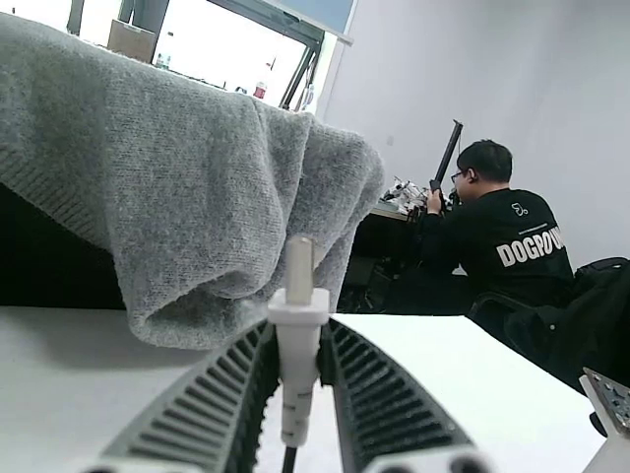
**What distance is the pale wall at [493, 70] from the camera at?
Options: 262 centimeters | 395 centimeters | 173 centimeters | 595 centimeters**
262 centimeters

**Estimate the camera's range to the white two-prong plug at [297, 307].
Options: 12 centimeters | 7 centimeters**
12 centimeters

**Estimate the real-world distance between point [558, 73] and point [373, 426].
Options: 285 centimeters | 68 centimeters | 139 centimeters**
285 centimeters

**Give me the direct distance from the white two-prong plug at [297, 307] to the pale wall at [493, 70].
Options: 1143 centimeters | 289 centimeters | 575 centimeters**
289 centimeters

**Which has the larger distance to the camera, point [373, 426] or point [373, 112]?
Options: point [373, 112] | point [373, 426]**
point [373, 112]

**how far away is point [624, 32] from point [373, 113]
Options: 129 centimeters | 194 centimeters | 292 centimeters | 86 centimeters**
129 centimeters

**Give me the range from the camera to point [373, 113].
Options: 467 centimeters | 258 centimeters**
258 centimeters

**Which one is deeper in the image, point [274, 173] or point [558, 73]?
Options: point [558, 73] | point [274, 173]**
point [558, 73]

